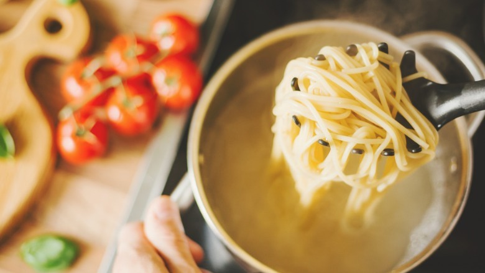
depth to the tomato stem near (91, 96) - 53cm
further back: the red tomato near (133, 106) or the cooked pasta - the red tomato
distance camera to point (36, 222) - 51cm
distance from camera to point (142, 103) - 53cm
point (385, 10) camera depth - 59cm
point (256, 134) camera range - 50cm
